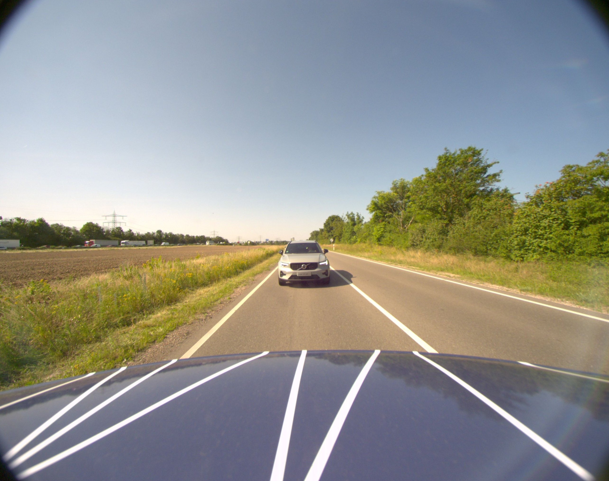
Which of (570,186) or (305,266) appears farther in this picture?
(570,186)

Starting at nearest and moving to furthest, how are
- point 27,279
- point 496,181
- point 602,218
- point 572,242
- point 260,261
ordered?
point 602,218 → point 572,242 → point 27,279 → point 496,181 → point 260,261

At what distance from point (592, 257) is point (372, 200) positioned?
20.9 meters

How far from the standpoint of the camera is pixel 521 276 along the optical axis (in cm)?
812

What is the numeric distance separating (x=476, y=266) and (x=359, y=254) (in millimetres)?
16040

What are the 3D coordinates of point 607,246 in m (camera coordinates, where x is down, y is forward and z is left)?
(0.17, 6.51, -9.15)

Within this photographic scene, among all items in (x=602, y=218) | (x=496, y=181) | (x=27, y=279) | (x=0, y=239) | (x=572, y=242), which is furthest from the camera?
(x=0, y=239)

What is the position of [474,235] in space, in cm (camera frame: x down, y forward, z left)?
(-27, 1123, -887)

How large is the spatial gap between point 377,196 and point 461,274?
71.7ft

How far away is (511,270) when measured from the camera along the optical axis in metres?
8.72

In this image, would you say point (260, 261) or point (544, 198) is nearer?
point (544, 198)

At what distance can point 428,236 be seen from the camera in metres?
15.6

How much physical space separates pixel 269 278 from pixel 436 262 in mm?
9834

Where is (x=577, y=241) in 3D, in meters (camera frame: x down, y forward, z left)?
(0.04, 7.64, -9.68)

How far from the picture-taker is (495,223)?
1076 centimetres

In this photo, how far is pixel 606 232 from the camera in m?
6.69

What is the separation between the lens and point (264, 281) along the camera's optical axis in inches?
377

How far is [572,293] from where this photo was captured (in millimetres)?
6267

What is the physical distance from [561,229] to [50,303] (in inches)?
624

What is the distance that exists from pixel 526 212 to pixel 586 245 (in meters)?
2.14

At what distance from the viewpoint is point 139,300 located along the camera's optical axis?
5.61 meters

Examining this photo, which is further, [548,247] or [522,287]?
[548,247]

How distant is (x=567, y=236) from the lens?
770 cm
